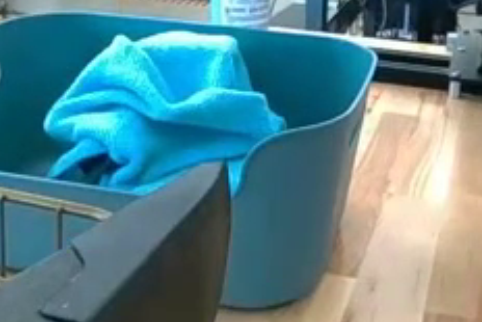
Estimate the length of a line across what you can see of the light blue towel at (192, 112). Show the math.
Real size ≈ 13.8 cm
Edges: (48, 112), (273, 112)
Apparent size = 273 - 48 = 225 px
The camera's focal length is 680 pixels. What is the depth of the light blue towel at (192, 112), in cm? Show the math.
Distance = focal length × real size / apparent size = 680 × 13.8 / 225 = 41.7 cm
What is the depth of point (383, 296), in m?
0.40
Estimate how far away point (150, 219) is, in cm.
8.1
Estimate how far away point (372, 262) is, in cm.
43.7
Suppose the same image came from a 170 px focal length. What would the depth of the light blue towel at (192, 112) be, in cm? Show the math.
Distance = focal length × real size / apparent size = 170 × 13.8 / 225 = 10.4 cm
